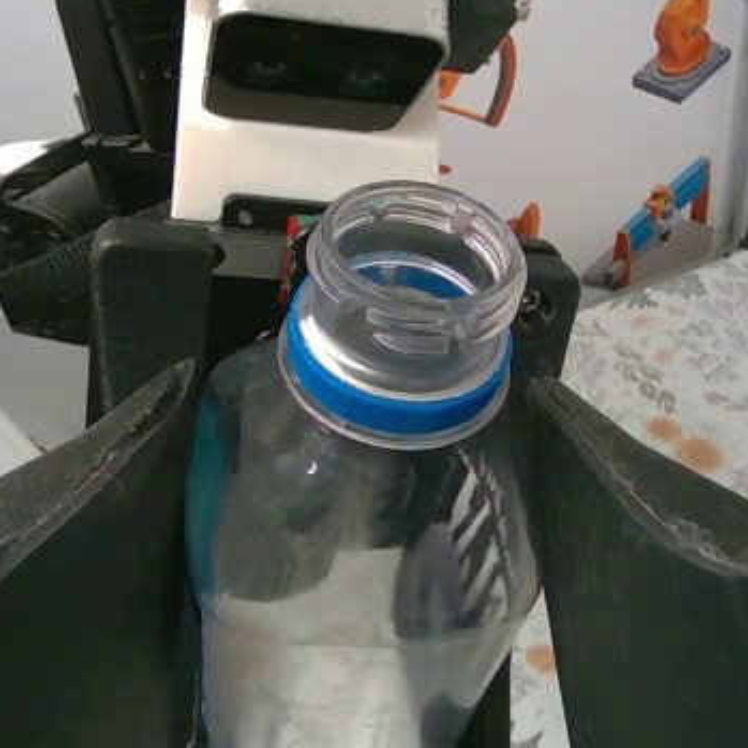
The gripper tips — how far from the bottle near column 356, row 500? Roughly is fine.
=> 4 centimeters
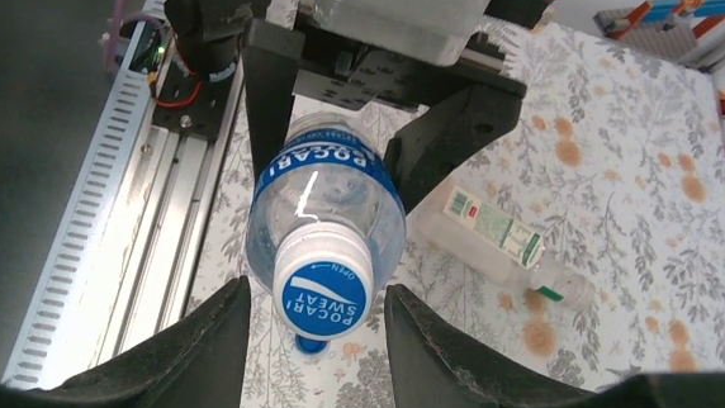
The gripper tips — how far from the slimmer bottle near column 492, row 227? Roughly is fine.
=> 41 centimeters
